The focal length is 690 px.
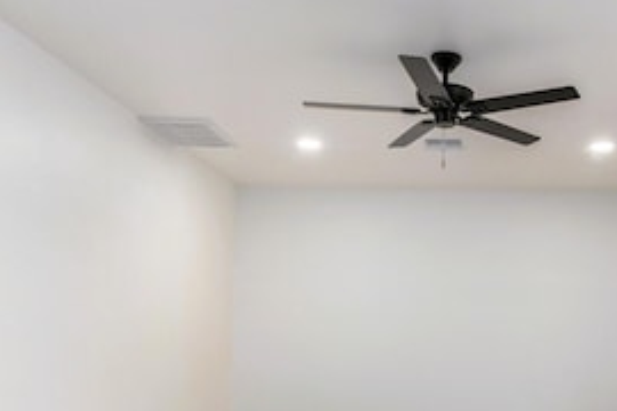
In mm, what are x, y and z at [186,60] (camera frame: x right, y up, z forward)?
(-569, 709, 3869)

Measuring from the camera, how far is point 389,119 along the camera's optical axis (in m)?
4.50

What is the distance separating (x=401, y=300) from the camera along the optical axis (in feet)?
20.6

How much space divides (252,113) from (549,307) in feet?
10.5

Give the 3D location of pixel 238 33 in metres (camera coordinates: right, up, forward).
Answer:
(-0.28, 0.77, 3.47)

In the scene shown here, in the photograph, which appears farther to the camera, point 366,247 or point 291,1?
point 366,247

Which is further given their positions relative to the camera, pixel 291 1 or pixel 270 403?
pixel 270 403

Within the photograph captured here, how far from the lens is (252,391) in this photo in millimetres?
6383

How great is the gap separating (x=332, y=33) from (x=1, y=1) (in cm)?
138

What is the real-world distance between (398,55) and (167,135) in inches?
92.6

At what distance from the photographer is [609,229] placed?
19.6 feet

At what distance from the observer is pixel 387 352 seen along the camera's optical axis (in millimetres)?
6206

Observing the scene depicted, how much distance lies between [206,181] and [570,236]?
10.5 feet

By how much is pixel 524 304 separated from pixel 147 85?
364 centimetres

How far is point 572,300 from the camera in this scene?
5.93 meters

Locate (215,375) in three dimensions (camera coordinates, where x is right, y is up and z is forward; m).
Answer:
(-0.75, -1.46, 6.02)

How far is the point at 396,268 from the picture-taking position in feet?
20.8

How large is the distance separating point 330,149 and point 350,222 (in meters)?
1.37

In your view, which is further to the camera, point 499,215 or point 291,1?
point 499,215

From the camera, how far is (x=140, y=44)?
3730 millimetres

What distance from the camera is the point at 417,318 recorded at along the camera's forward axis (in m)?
6.21
